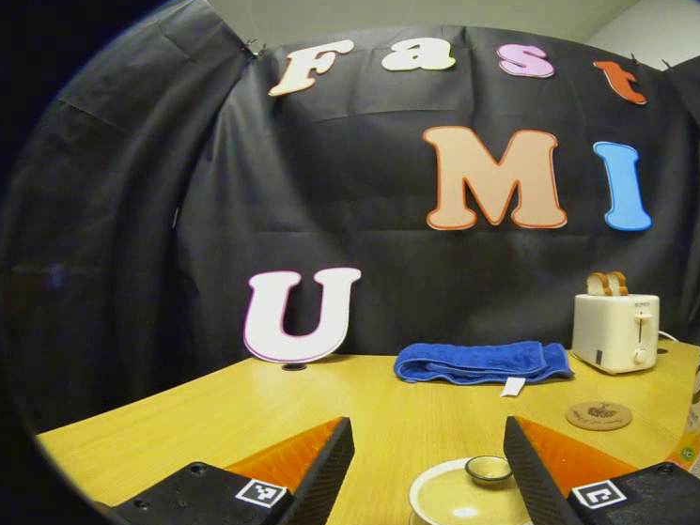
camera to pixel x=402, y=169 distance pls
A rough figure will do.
The camera is 0.82 m from pixel x=402, y=169.
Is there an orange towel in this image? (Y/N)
N
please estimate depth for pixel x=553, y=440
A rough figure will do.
Roughly 0.08 m from the viewpoint.
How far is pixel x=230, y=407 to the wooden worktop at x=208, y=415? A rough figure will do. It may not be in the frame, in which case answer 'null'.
Approximately 0.05 m.
